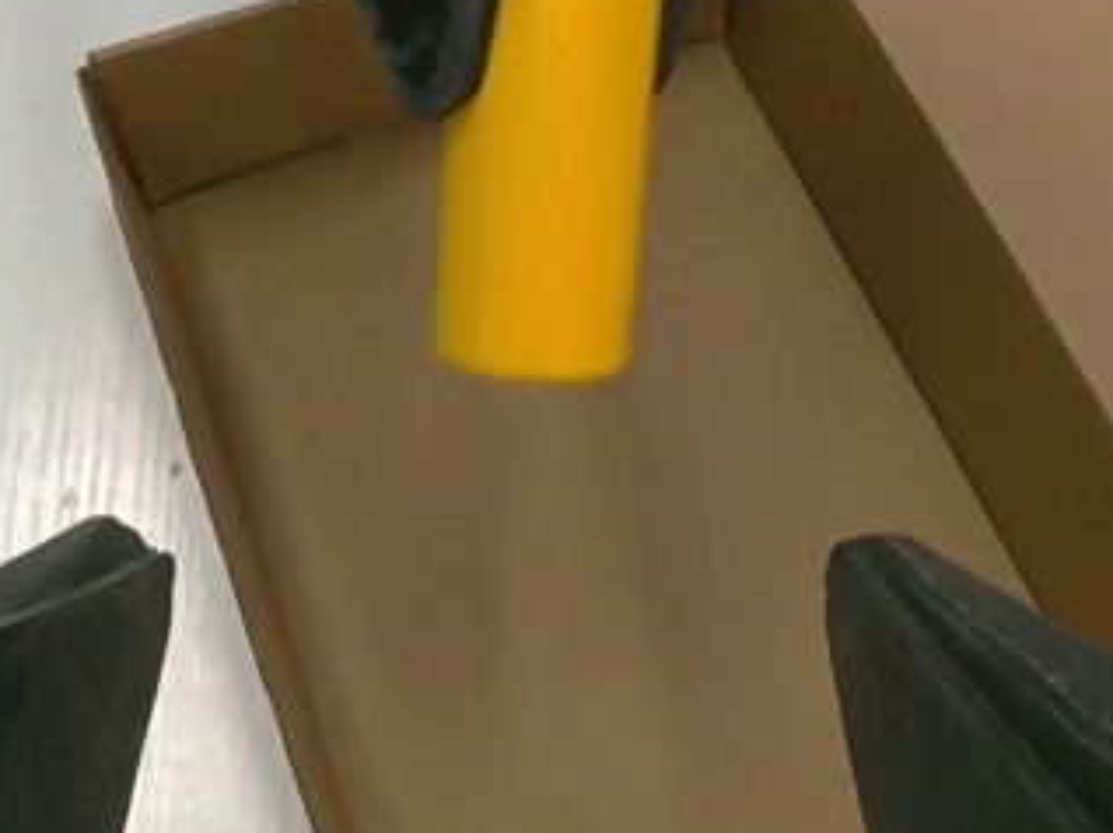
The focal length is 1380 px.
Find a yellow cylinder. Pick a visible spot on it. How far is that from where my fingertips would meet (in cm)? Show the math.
Where the fingertips would meet: at (493, 572), depth ≈ 14.9 cm
Yellow cylinder: at (547, 155), depth ≈ 18.5 cm
Forward = object depth - fingertip depth = 18.5 - 14.9 = 3.6 cm
Right of the fingertips ≈ 0.7 cm
Down from the fingertips ≈ -5.1 cm
Total distance = √(forward² + right² + down²) = √(3.6² + 0.7² + (-5.1)²) = 6.3 cm
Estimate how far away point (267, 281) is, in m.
0.373
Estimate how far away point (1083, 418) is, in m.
0.306
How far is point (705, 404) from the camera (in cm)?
36.2
